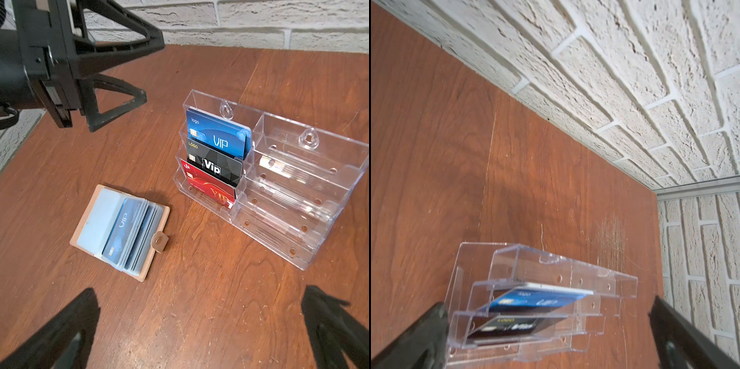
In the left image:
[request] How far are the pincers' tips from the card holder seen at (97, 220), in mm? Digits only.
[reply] 304
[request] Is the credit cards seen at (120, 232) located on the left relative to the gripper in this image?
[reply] Yep
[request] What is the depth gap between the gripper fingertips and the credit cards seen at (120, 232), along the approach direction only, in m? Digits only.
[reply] 0.179
